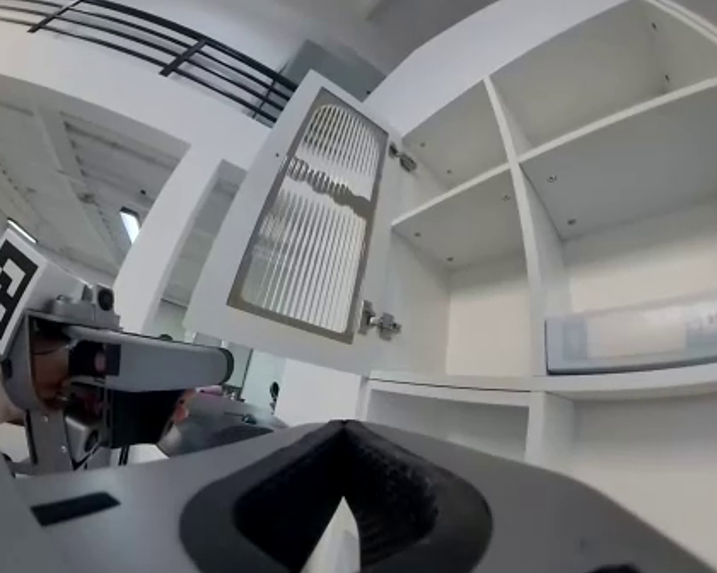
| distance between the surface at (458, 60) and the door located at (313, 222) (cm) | 137.4 |
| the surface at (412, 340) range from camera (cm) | 52.2 |
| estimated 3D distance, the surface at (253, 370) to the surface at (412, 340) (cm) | 610.5 |
